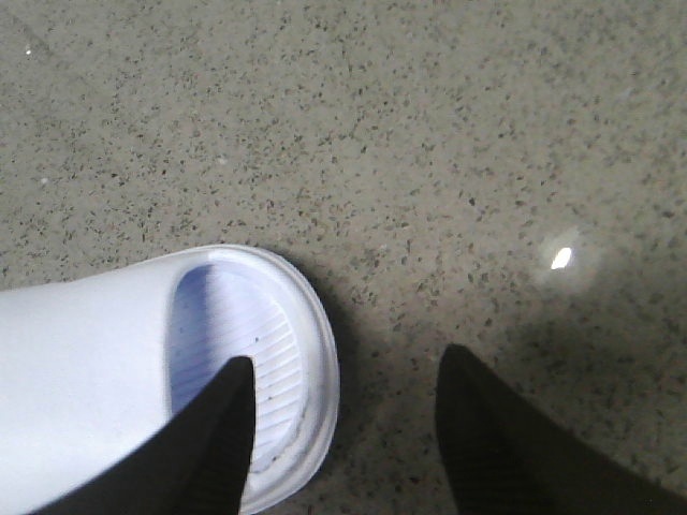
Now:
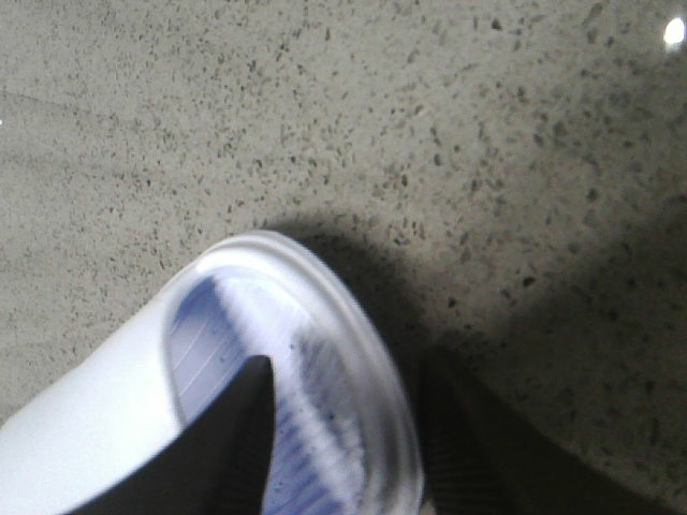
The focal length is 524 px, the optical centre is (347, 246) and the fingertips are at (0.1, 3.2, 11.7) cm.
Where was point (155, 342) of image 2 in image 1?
[159, 290]
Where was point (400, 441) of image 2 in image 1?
[325, 422]
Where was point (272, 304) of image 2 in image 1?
[255, 302]
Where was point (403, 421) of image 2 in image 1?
[333, 409]
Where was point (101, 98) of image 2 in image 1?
[151, 90]
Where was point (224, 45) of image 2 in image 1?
[282, 114]
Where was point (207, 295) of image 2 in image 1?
[197, 277]
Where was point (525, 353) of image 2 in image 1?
[410, 403]
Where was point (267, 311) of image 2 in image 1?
[248, 306]
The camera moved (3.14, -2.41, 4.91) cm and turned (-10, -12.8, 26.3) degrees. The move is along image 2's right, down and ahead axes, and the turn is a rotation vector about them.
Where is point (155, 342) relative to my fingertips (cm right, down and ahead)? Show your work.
In image 1: (159, 290)
Lens distortion: small
Without the rotation = (159, 290) rotated by (10, 12.8, -26.3) degrees = (297, 250)
Shift in x = 297 - 155 = 142 px
Pixels from centre = 297 - 347 = -50 px
Depth = (focal length * move right - pixels from centre * move ahead) / shift = (524 * 3.14 - (-50) * 4.91) / 142 = (1645.36 - (-245.5)) / 142 = 1890.86 / 142 = 13.3 cm
Right of the camera = (x - centre x) * depth / focal length = (155 - 347) * 13.3 / 524 = -4.9 cm
Down from the camera = (y - centre y) * depth / focal length = (342 - 246) * 13.3 / 524 = 2.4 cm
Offset = (right, down, depth) - fingertips = (-4.9, 2.4, 13.3) - (0.1, 3.2, 11.7) = (-5.0, -0.8, 1.6) cm
Between the fingers? no
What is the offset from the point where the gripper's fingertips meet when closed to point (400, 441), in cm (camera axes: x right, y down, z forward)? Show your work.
In image 1: (325, 422)
Lens distortion: small
Without the rotation = (325, 422) rotated by (10, 12.8, -26.3) degrees = (497, 297)
Shift in y = 297 - 441 = -144 px
Pixels from centre = 297 - 246 = 51 px
Depth = (focal length * move down - pixels from centre * move ahead) / shift = (524 * (-2.41) - 51 * 4.91) / (-144) = (-1262.84 - 250.41) / (-144) = -1513.25 / (-144) = 10.5 cm
Right of the camera = (x - centre x) * depth / focal length = (400 - 347) * 10.5 / 524 = 1.1 cm
Down from the camera = (y - centre y) * depth / focal length = (441 - 246) * 10.5 / 524 = 3.9 cm
Offset = (right, down, depth) - fingertips = (1.1, 3.9, 10.5) - (0.1, 3.2, 11.7) = (1.0, 0.7, -1.2) cm
Between the fingers? yes
